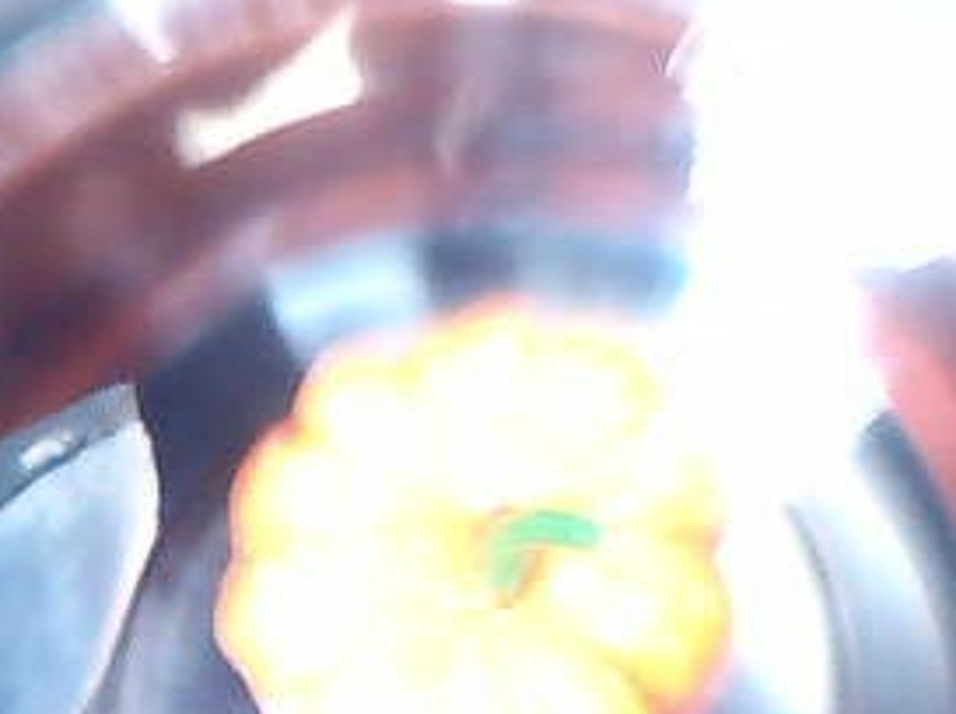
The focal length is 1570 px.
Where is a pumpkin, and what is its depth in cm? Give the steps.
Pixel: (470, 603)
Edge pixels: (245, 458), (720, 656)
Apparent span = sqrt((720 - 245)^2 + (656 - 458)^2) = 515 px
Physical span ≈ 8.2 cm
Distance from the camera = focal length * physical span / apparent span = 1570 * 8.2 / 515 = 25.0 cm
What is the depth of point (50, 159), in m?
0.257
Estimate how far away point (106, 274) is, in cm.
27.4
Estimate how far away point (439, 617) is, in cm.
24.3
